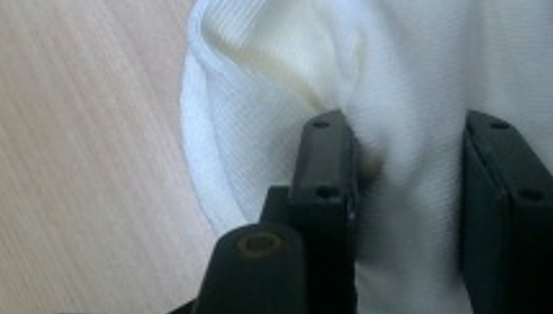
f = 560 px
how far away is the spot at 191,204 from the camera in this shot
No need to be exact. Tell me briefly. Somewhere near 226 mm.
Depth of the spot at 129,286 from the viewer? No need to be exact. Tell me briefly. About 233 mm.
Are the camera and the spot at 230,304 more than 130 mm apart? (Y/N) N
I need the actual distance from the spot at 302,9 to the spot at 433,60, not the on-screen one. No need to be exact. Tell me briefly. It comes to 25 mm.
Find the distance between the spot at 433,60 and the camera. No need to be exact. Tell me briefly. It's 94 mm away.
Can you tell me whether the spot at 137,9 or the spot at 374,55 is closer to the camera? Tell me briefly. The spot at 374,55 is the nearer one.
